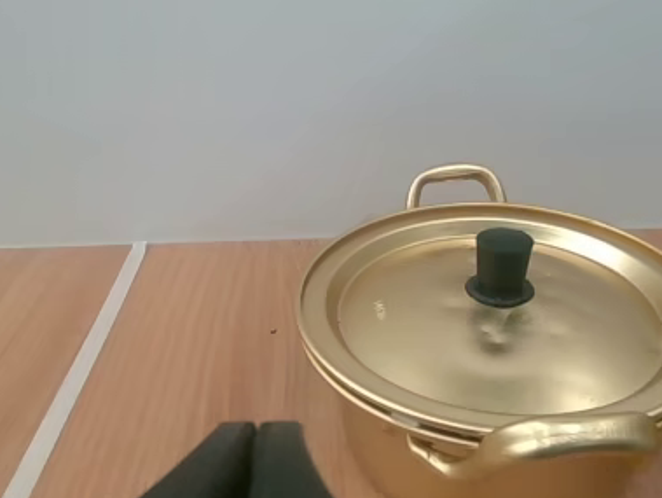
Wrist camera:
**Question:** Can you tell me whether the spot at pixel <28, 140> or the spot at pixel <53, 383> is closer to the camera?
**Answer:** The spot at pixel <53, 383>

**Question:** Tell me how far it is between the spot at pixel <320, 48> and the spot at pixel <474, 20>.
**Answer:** 96 millimetres

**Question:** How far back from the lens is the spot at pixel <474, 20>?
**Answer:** 427 millimetres

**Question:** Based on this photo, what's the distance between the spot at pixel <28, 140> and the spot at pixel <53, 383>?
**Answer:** 187 millimetres

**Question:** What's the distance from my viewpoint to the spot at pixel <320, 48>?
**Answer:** 435 millimetres

